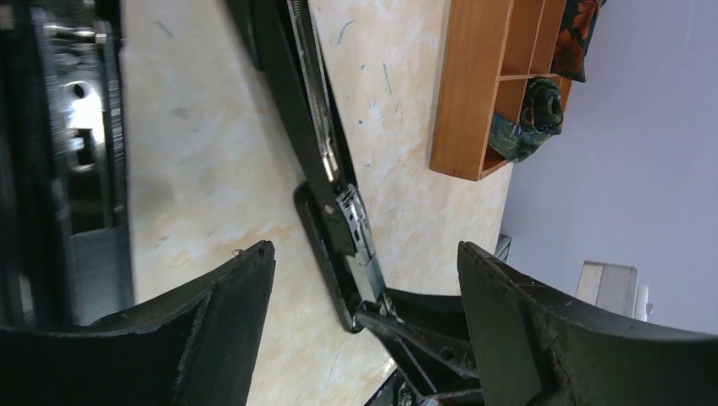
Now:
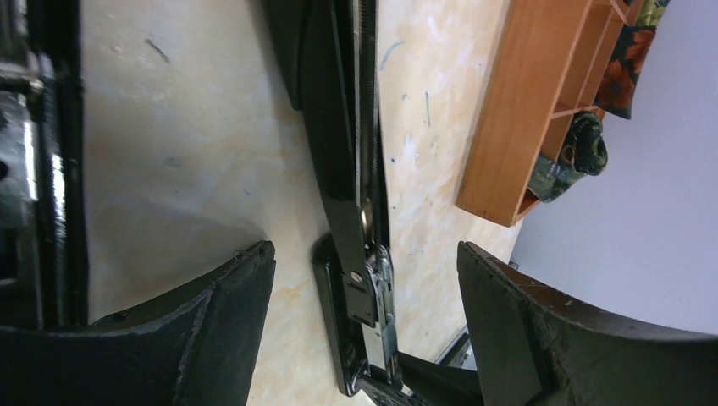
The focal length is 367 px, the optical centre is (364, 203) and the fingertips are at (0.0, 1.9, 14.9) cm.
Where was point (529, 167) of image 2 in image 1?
[486, 125]
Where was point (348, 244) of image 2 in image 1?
[319, 184]
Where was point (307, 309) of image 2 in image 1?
[300, 251]
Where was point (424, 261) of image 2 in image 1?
[406, 220]
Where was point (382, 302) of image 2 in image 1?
[361, 237]
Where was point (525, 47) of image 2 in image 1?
[470, 21]
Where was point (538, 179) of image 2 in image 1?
[501, 140]
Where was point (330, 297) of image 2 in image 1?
[317, 239]
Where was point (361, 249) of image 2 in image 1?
[329, 186]
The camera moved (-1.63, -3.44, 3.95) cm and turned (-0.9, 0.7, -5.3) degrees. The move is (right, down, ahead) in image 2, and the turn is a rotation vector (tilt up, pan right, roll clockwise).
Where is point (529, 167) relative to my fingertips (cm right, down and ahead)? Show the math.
Match in image 1: (486, 125)
Lens distortion: small
Corrected for the turn = (486, 125) rotated by (0.9, -0.7, 5.3) degrees = (488, 131)
Disparity in x = 488 - 529 = -41 px
Pixels from centre = 488 - 364 = 124 px
Depth = (focal length * move right - pixels from centre * move ahead) / disparity = (367 * (-1.63) - 124 * 3.95) / (-41) = (-598.21 - 489.8) / (-41) = -1088.01 / (-41) = 26.5 cm
Right of the camera = (x - centre x) * depth / focal length = (529 - 364) * 26.5 / 367 = 11.9 cm
Down from the camera = (y - centre y) * depth / focal length = (167 - 203) * 26.5 / 367 = -2.6 cm
From the fingertips = (right, down, depth) - fingertips = (11.9, -2.6, 26.5) - (0.0, 1.9, 14.9) = (11.9, -4.5, 11.6) cm
Between the fingers? no
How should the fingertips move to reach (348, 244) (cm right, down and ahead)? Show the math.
Match in image 1: (319, 184)
Lens distortion: small
Corrected for the turn = (319, 184) rotated by (0.9, -0.7, 5.3) degrees = (317, 174)
Disparity in y = 174 - 244 = -70 px
Pixels from centre = 174 - 203 = -29 px
Depth = (focal length * move down - pixels from centre * move ahead) / disparity = (367 * (-3.44) - (-29) * 3.95) / (-70) = (-1262.48 - (-114.55)) / (-70) = -1147.93 / (-70) = 16.4 cm
Right of the camera = (x - centre x) * depth / focal length = (348 - 364) * 16.4 / 367 = -0.7 cm
Down from the camera = (y - centre y) * depth / focal length = (244 - 203) * 16.4 / 367 = 1.8 cm
From the fingertips = (right, down, depth) - fingertips = (-0.7, 1.8, 16.4) - (0.0, 1.9, 14.9) = (-0.7, -0.1, 1.5) cm
Between the fingers? maybe
